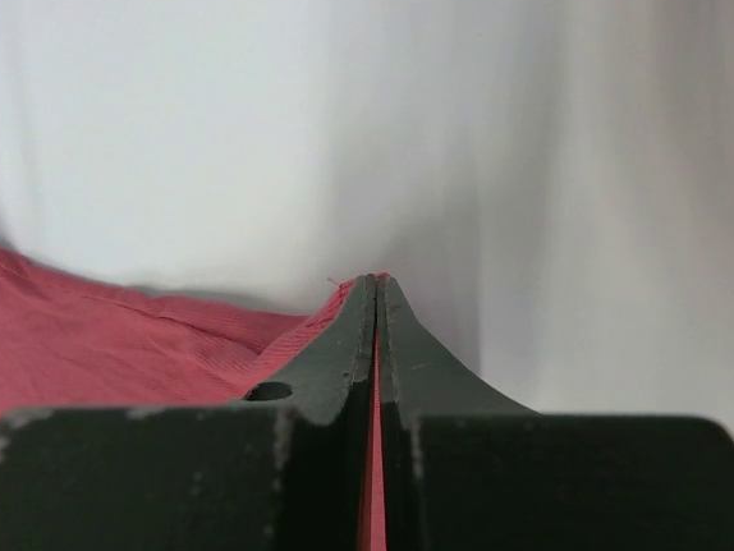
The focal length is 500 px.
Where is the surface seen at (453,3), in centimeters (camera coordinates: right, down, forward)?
(3.8, -12.1, 21.3)

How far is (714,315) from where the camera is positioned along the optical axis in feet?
0.60

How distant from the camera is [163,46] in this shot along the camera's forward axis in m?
0.28

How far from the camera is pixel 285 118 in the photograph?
24.9 cm

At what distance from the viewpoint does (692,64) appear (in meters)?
0.18

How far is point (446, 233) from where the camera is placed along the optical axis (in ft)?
0.73

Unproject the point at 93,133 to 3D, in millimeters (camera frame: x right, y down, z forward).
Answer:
(-172, -90, 303)

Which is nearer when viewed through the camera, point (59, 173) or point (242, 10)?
point (242, 10)

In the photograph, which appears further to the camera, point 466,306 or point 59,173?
point 59,173

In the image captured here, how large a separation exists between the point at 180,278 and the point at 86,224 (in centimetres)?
8.6

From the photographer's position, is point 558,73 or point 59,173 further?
point 59,173

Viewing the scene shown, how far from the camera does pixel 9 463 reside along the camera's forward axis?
0.04m

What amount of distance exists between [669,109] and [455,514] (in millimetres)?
205

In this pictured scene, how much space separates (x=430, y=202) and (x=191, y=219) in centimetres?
13.9

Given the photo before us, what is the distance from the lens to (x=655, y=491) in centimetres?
3.6

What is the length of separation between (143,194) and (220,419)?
0.940ft

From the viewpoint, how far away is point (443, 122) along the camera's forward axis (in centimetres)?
21.9
